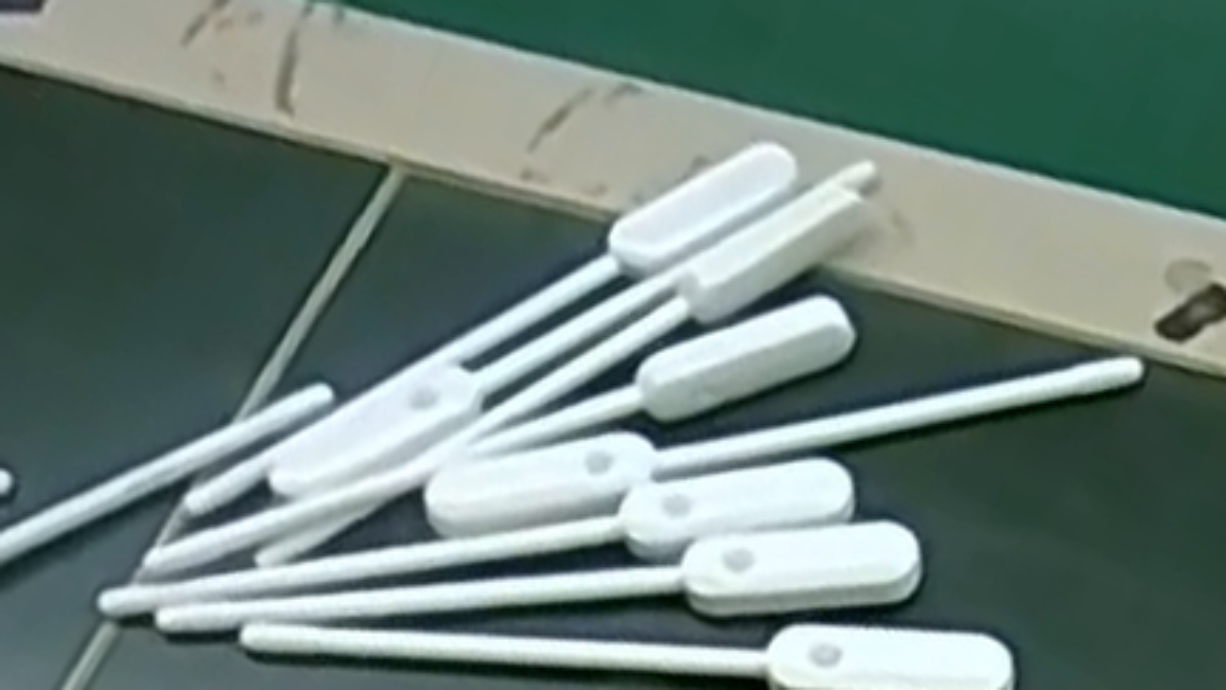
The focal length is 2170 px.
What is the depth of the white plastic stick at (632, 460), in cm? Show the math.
Edges: (426, 510), (1141, 369)
Real size ≈ 14.2 cm
Size in the image = √((1141 - 426)² + (510 - 369)²) = 729 px
Depth = focal length × real size / size in the image = 2170 × 14.2 / 729 = 42.3 cm
